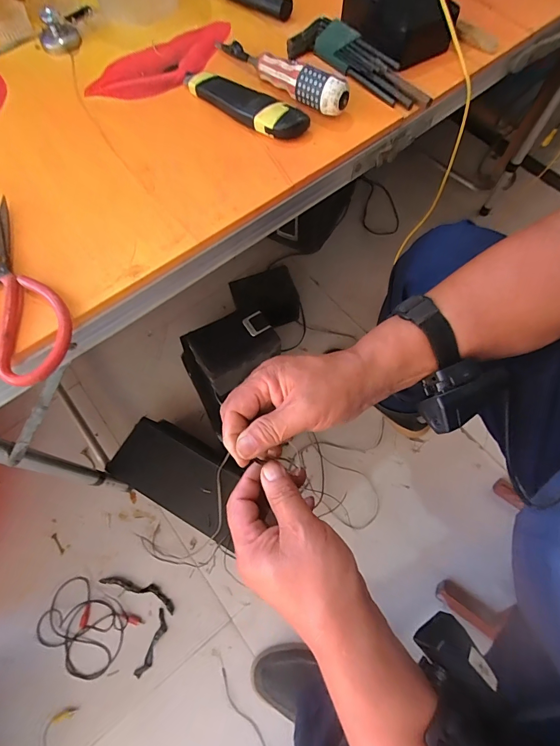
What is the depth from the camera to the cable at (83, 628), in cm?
66.5
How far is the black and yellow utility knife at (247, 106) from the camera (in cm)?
37.9
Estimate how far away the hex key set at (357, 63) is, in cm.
40.0
